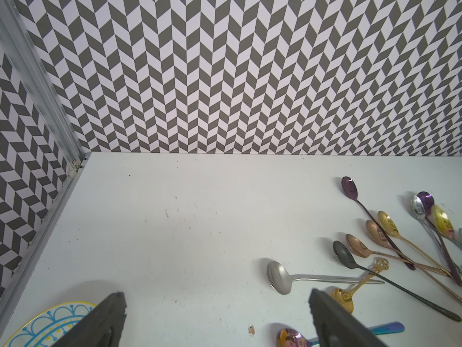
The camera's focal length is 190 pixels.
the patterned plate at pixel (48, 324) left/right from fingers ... 212 mm to the left
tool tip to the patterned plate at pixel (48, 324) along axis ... 91 mm
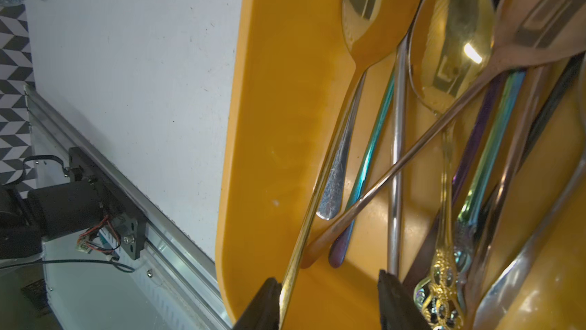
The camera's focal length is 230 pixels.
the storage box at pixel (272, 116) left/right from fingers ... 24 mm to the left
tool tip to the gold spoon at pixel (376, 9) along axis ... 58 mm
